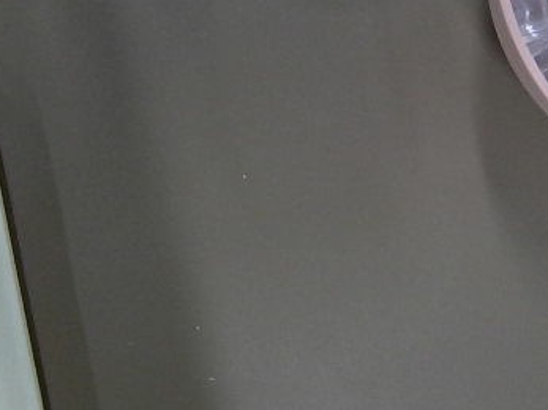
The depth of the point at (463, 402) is 352 millimetres.
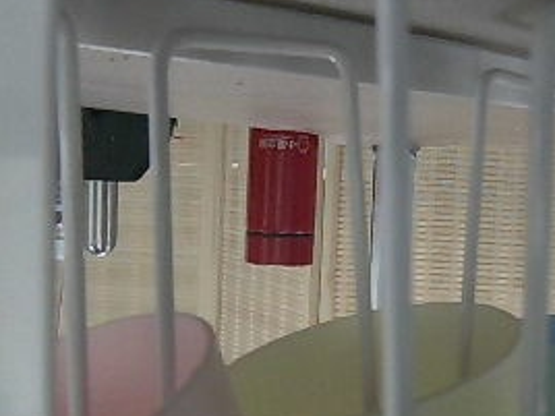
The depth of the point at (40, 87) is 111 millimetres.
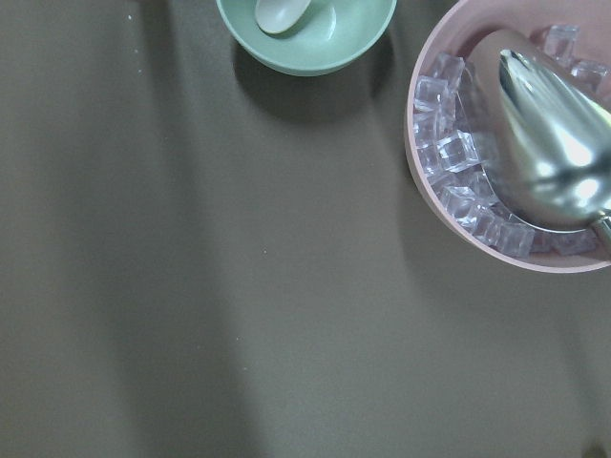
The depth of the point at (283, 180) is 371 millimetres.
